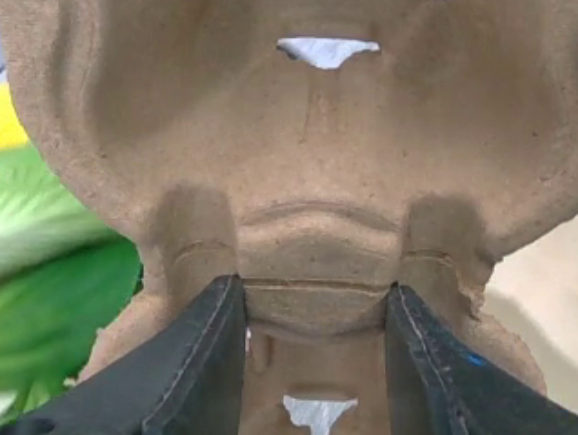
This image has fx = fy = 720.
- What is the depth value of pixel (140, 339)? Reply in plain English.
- The distance between the lens and pixel (140, 339) is 14.5 cm.
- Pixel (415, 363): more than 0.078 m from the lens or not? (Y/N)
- Y
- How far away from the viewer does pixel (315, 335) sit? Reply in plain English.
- The camera sees pixel (315, 335) at a depth of 14.7 cm.
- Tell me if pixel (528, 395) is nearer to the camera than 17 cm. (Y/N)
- Y
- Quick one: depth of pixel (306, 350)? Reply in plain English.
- Pixel (306, 350) lies at roughly 15.7 cm from the camera.
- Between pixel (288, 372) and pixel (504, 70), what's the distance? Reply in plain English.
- A string stretched from pixel (288, 372) to pixel (504, 70) would measure 8.0 cm.
